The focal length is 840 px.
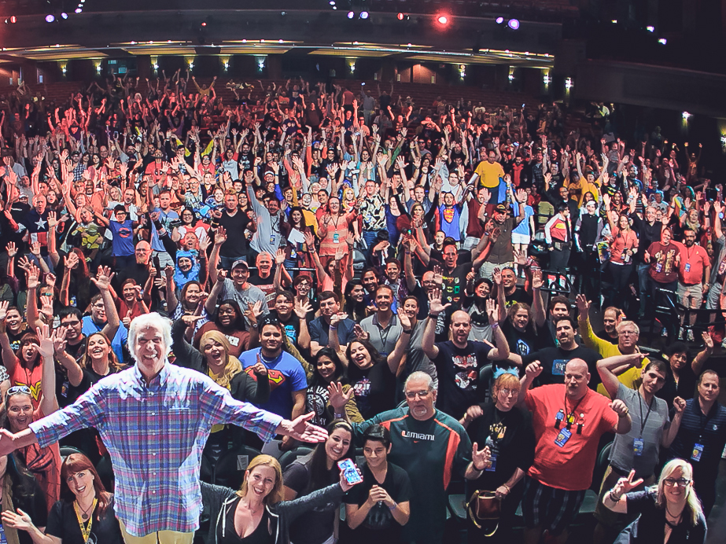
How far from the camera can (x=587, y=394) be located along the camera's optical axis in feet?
13.3

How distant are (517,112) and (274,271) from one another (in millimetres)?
11914

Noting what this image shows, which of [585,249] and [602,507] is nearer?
[602,507]

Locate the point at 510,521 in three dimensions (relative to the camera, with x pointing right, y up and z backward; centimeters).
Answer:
(67, -118, -403)

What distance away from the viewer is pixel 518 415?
13.2ft

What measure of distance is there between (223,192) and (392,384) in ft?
10.5

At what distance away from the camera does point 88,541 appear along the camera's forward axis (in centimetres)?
316

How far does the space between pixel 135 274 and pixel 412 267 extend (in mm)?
2106

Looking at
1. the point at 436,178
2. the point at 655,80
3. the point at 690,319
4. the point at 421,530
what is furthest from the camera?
the point at 655,80

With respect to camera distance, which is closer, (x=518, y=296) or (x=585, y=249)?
(x=518, y=296)

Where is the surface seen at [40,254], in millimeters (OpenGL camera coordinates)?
(-2366, 143, -5914)

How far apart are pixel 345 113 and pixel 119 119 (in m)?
3.53

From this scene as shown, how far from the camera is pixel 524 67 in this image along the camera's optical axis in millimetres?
18722

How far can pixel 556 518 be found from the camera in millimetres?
4056

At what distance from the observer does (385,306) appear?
494cm

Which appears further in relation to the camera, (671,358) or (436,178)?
(436,178)

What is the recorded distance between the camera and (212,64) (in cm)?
1924

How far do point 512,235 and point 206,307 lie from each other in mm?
3313

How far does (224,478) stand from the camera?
4013 millimetres

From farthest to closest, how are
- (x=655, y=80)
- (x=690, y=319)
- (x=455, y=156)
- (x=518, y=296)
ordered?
(x=655, y=80) > (x=455, y=156) > (x=690, y=319) > (x=518, y=296)

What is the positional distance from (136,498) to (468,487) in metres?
1.97

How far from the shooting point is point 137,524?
9.03ft

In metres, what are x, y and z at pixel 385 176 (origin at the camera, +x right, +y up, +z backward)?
(0.18, 0.96, -9.03)
